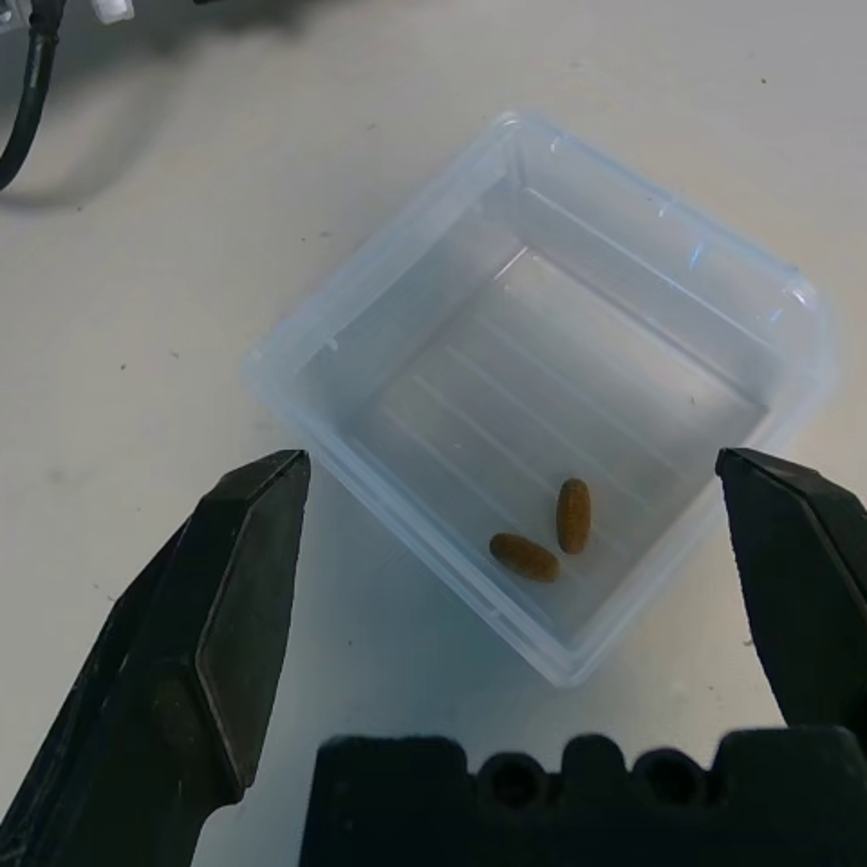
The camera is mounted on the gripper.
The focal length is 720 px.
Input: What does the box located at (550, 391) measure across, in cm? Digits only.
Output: 11.1
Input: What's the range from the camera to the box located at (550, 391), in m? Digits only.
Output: 0.196
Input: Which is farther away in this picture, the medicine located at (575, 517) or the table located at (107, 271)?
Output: table
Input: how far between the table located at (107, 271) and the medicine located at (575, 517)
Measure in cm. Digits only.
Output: 17.7
